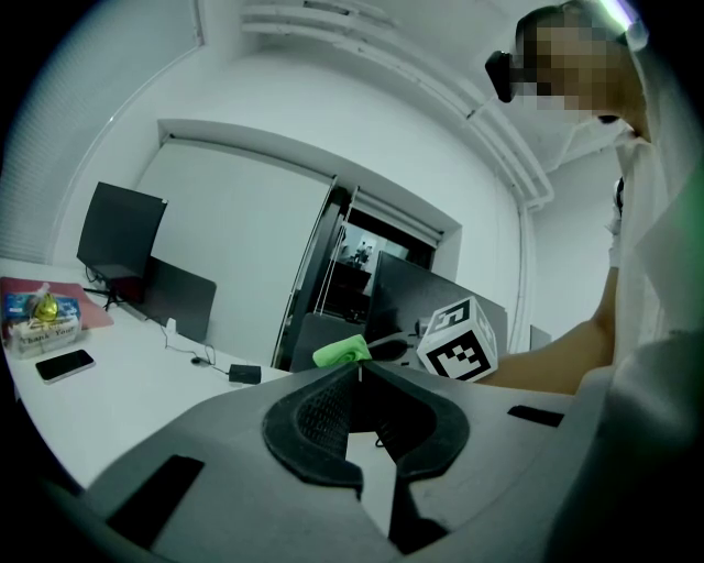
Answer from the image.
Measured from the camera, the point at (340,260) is 103.0 centimeters away.
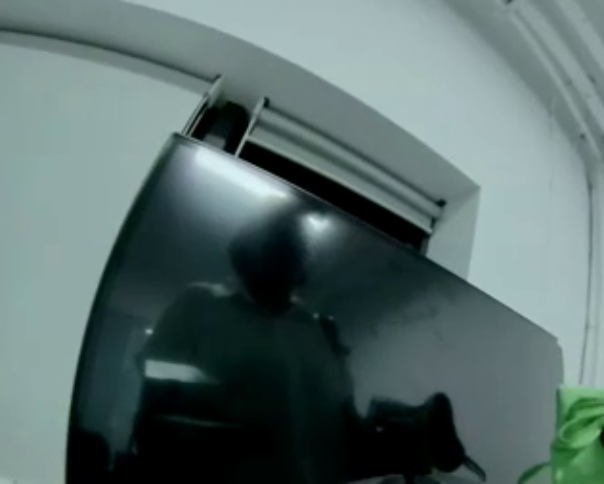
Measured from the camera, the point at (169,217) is 20.1 centimeters away.
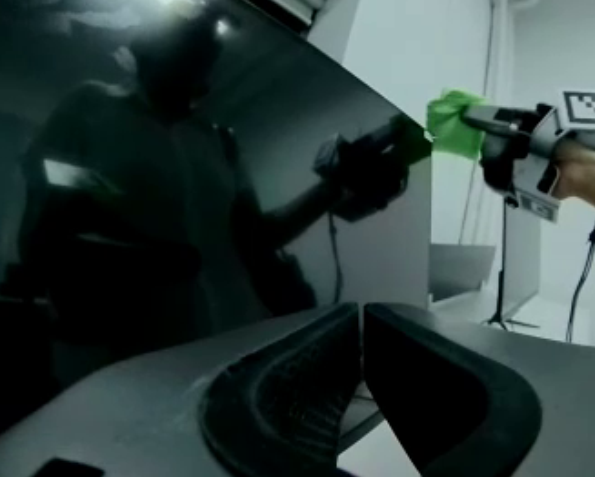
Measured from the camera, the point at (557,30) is 94.4 centimeters away.
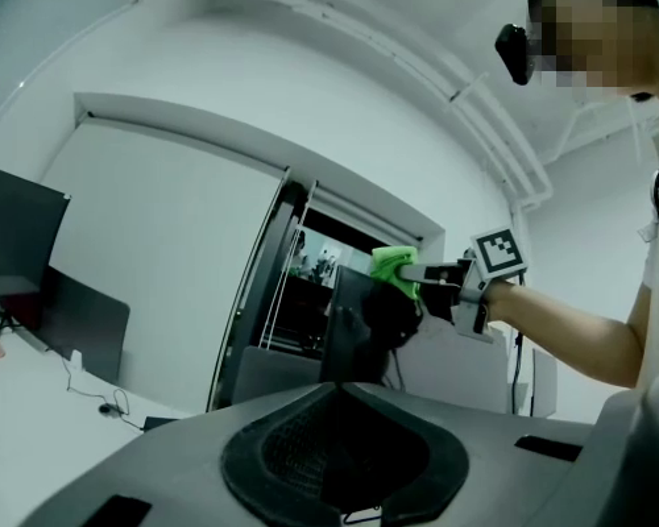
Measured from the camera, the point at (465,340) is 37.2 centimeters away.
